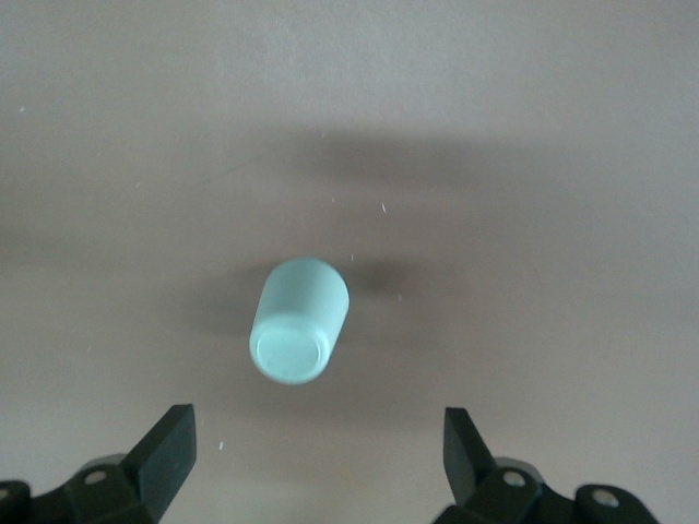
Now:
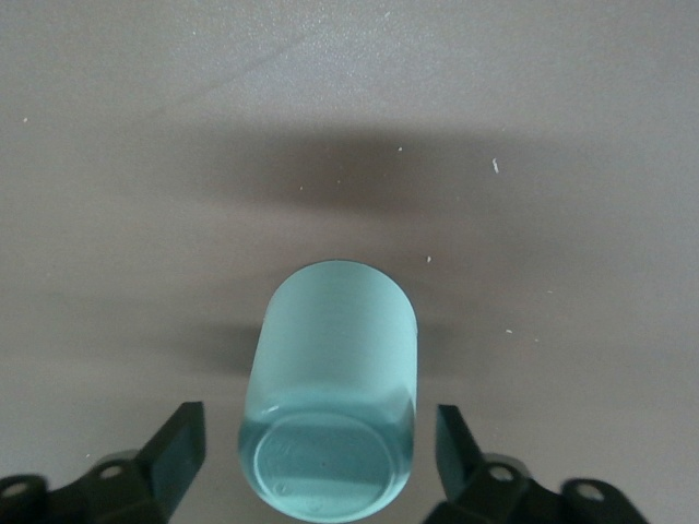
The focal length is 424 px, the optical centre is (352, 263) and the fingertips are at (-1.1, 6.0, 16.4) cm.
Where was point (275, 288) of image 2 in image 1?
[269, 275]
